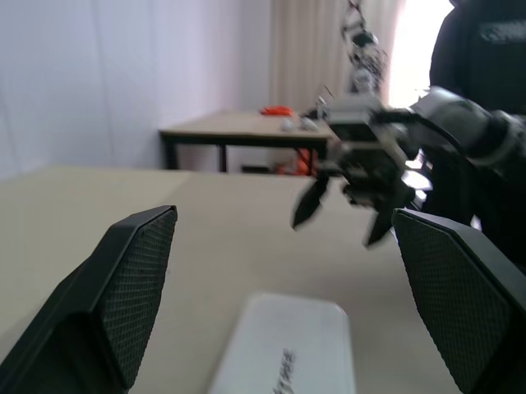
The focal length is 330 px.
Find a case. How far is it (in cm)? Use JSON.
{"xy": [288, 345], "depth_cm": 26.6}
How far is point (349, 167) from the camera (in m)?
0.32
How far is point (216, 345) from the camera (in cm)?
26.4
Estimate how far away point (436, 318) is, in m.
0.08
